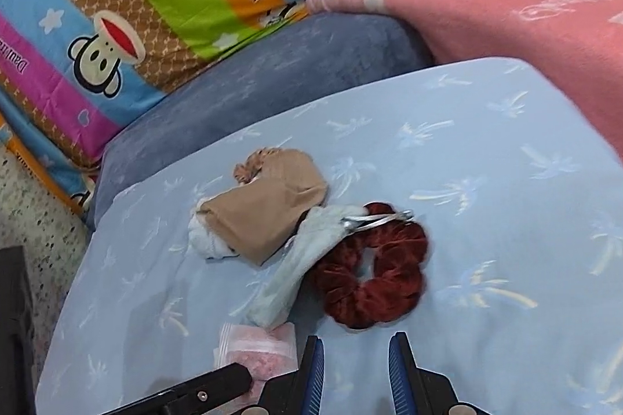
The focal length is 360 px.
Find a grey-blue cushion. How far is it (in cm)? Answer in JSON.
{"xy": [328, 53], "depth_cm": 58.2}
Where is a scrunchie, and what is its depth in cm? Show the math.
Location: (389, 294)
Edge pixels: (322, 293), (422, 261)
Size in the image = √((422 − 322)² + (293 − 261)²) = 105 px
Real size ≈ 6.3 cm
Depth = focal length × real size ÷ size in the image = 360 × 6.3 ÷ 105 = 21.6 cm
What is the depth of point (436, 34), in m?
0.502
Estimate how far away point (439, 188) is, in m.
0.262
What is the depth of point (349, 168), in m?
0.310
